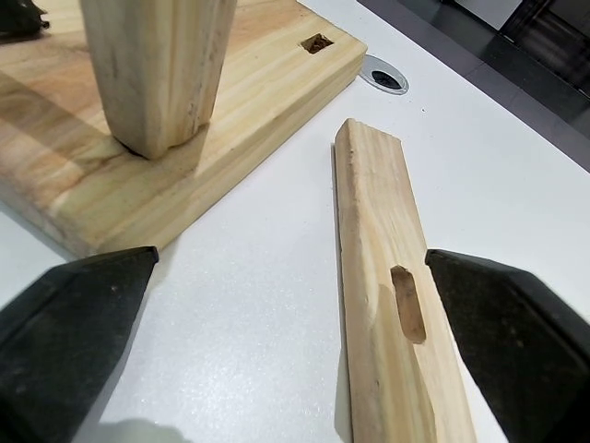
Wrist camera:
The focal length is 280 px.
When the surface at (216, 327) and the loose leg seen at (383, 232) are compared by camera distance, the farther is the loose leg seen at (383, 232).
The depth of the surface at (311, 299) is 12.4 centimetres.
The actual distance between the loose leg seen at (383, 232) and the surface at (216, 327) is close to 8.2 centimetres.
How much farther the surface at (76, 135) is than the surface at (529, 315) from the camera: 4.7 centimetres.
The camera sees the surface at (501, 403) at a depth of 6.4 centimetres.
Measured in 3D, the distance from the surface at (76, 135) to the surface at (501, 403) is 15.4 centimetres.
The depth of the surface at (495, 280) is 6.6 centimetres.
